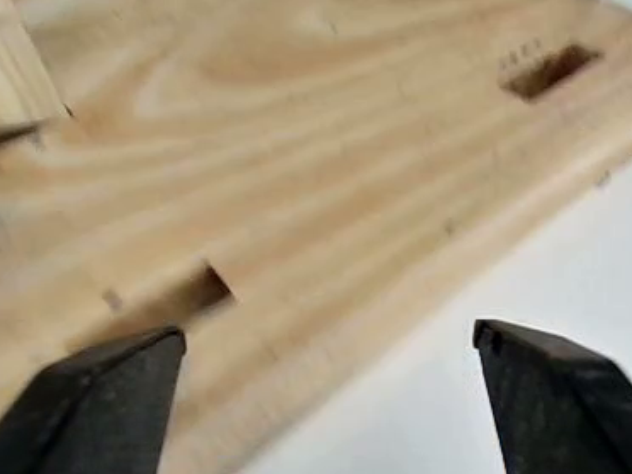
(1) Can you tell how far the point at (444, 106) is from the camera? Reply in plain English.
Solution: The point at (444, 106) has a depth from the camera of 176 mm.
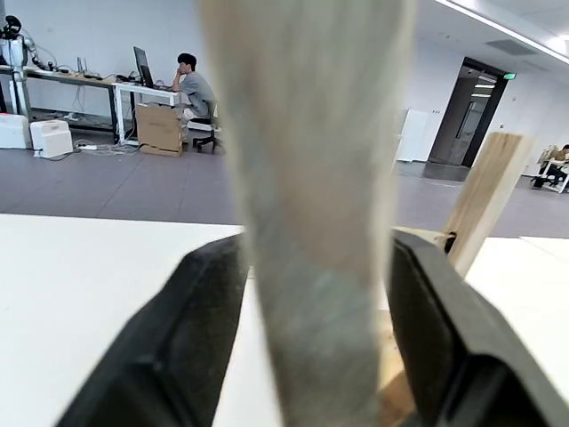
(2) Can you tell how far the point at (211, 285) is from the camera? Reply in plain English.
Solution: The point at (211, 285) has a depth from the camera of 67 mm.
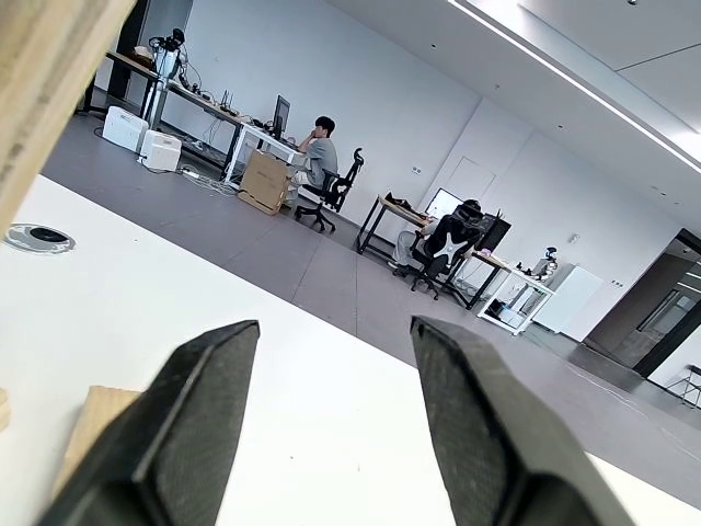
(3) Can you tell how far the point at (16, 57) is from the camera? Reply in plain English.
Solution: The point at (16, 57) has a depth from the camera of 93 mm.
